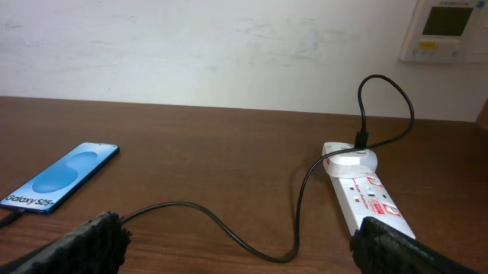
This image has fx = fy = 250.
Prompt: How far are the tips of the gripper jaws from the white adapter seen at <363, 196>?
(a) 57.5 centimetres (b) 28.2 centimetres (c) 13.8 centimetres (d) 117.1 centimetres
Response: b

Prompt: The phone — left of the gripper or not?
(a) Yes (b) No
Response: a

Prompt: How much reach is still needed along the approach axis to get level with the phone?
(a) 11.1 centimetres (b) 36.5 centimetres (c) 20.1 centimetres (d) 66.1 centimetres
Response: c

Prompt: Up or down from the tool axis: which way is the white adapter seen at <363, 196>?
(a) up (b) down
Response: b

